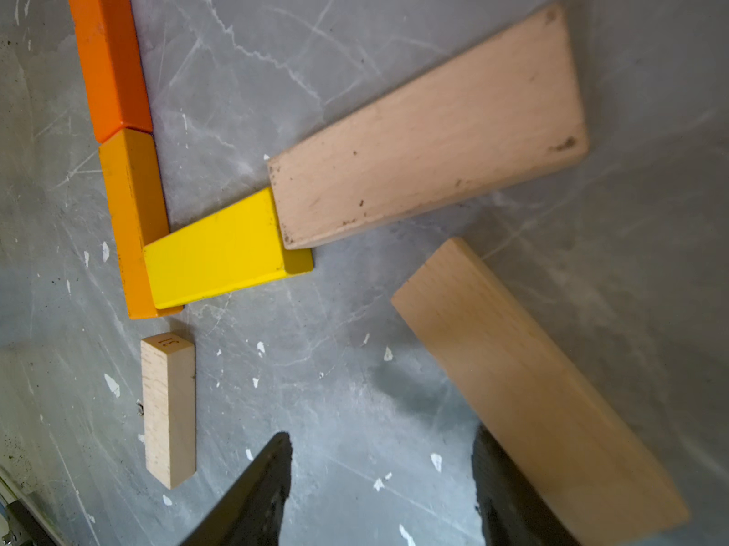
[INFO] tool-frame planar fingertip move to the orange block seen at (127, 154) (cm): left: 12.3 / up: 7.0
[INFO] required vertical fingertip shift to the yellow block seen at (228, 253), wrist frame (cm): up: 4.1
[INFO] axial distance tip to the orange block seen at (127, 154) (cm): 9.6
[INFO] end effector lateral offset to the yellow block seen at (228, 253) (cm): left: 6.0
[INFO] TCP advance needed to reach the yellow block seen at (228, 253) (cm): 4.9
